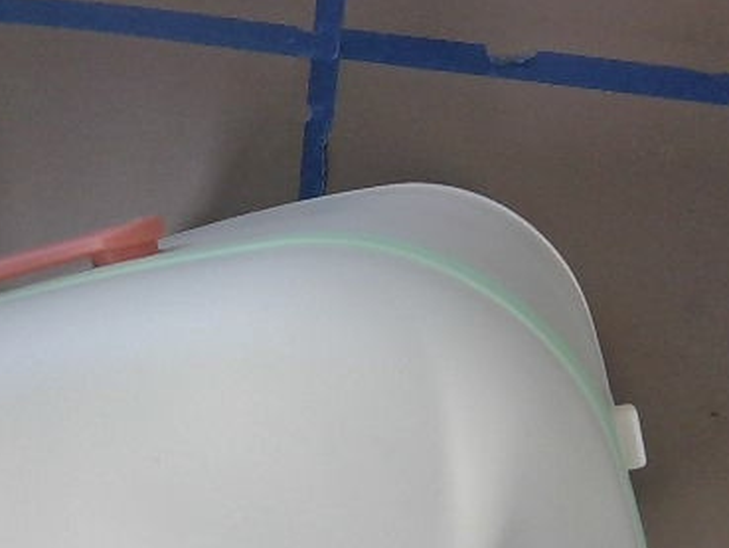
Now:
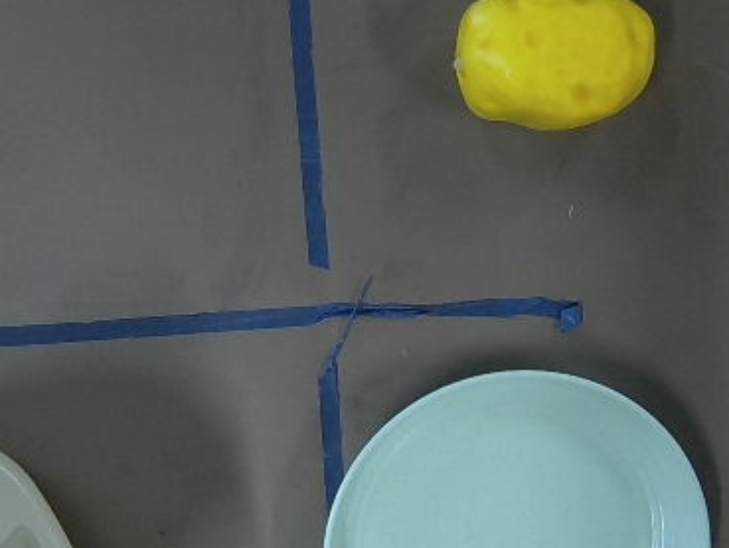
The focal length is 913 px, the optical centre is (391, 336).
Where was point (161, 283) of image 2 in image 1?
out of view
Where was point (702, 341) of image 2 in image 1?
out of view
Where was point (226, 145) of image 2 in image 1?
out of view
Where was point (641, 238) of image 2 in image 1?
out of view
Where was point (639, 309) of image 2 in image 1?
out of view
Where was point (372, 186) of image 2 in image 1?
out of view
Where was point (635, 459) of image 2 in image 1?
out of view
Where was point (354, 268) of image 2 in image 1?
out of view
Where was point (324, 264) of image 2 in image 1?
out of view
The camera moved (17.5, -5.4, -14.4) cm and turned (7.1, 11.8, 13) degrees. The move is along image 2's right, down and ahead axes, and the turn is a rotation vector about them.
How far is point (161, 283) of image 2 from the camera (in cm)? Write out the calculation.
In image 1: out of view, so can't triangulate
Depth ≈ 45.5 cm
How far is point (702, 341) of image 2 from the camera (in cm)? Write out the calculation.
In image 1: out of view, so can't triangulate
Depth ≈ 47.5 cm
